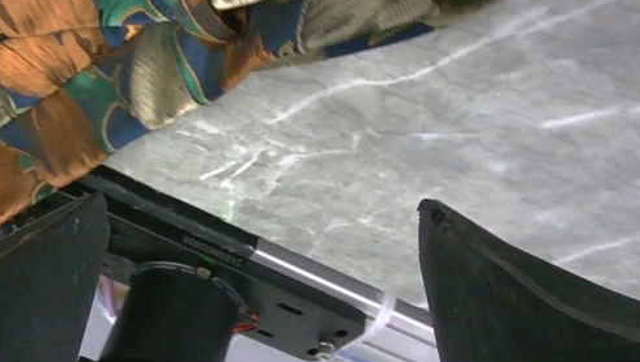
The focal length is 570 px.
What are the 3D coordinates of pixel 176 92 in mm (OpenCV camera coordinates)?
(-46, -28, 177)

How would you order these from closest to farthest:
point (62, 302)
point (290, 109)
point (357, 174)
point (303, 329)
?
point (62, 302), point (290, 109), point (357, 174), point (303, 329)

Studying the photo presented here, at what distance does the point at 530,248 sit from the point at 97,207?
7.91 inches

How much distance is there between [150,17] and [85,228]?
0.064m

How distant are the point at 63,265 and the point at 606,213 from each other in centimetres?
21.2

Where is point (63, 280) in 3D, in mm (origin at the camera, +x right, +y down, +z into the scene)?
(-54, 21, 117)

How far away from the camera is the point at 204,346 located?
282 mm

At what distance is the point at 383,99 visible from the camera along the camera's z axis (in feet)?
0.705

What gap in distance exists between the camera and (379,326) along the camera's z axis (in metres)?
0.342

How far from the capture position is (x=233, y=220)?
0.290m

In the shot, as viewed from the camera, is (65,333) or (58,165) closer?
(65,333)

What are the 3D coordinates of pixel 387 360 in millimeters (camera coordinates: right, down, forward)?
(41, 112, 371)

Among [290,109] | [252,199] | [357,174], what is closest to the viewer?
[290,109]

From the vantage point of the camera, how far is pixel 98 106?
209 mm

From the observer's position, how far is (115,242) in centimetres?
31.1

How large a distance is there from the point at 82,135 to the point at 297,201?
0.332 ft

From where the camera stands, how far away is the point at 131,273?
0.330m

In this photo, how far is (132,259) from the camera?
0.321 m

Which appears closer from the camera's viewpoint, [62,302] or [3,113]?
[62,302]

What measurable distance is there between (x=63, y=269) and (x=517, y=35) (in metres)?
0.152

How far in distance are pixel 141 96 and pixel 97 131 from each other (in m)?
0.037

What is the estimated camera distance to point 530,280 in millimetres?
93

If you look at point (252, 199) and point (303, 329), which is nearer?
point (252, 199)
